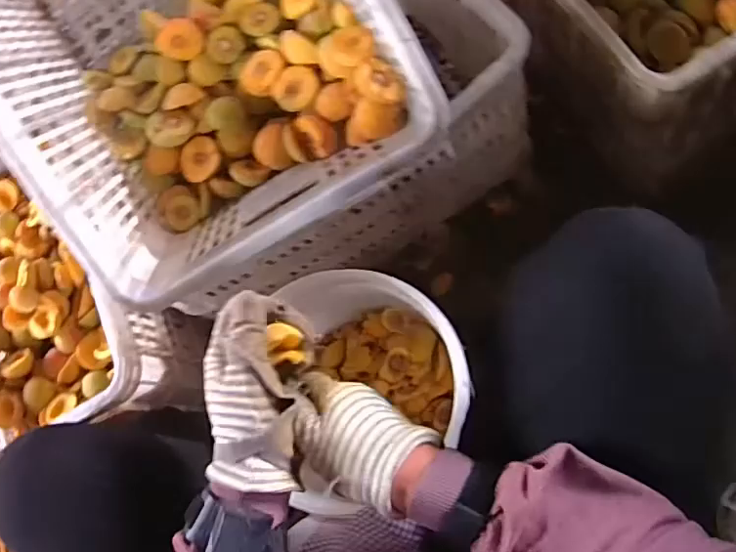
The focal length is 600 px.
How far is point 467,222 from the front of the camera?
2.832 ft

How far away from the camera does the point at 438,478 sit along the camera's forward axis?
36.8 centimetres

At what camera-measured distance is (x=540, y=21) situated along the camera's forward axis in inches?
27.96

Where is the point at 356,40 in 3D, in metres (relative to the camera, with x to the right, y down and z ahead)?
(-0.006, -0.229, 0.555)

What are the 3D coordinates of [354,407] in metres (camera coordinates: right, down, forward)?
(-0.008, 0.088, 0.399)

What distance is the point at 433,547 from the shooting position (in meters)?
0.41

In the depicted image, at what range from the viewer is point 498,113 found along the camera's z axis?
26.20 inches

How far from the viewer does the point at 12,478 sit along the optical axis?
430 mm

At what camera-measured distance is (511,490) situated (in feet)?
1.12

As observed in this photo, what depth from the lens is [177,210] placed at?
699 millimetres

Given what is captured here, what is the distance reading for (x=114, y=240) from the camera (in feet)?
1.90

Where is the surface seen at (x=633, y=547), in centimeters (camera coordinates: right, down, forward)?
(16.7, 16.0, 31.1)
